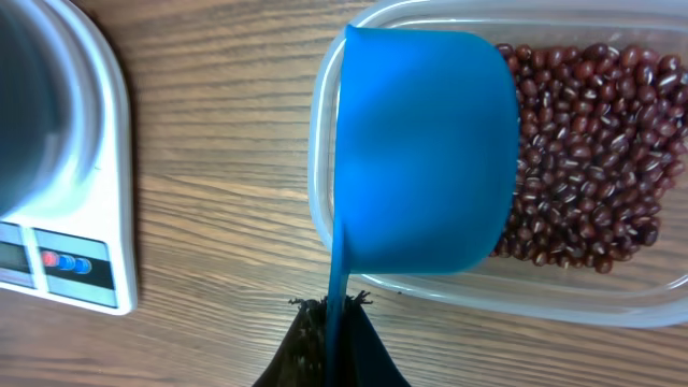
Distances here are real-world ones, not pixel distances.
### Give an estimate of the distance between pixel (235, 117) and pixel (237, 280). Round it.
11 cm

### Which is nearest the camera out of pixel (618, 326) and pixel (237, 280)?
Pixel (618, 326)

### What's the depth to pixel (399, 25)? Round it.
13 cm

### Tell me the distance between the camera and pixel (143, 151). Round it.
24 cm

